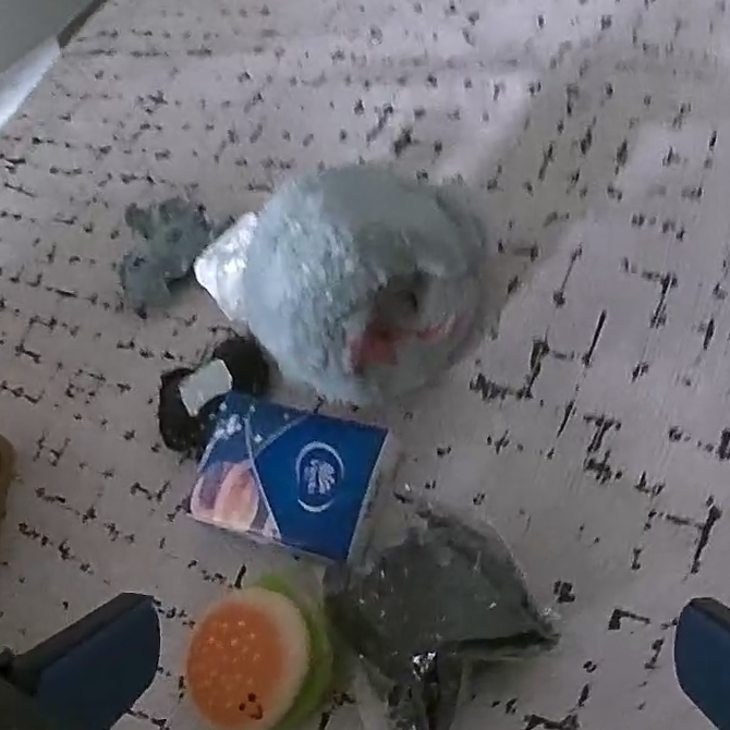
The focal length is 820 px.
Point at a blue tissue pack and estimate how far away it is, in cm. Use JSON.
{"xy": [300, 490], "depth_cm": 28.5}
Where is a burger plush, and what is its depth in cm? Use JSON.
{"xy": [255, 665], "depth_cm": 25.4}
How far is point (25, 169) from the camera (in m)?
0.501
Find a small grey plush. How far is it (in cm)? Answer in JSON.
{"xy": [161, 240], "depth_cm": 39.6}
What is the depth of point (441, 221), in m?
0.289
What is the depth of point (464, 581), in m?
0.247
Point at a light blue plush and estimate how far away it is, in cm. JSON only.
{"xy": [360, 279], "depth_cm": 26.6}
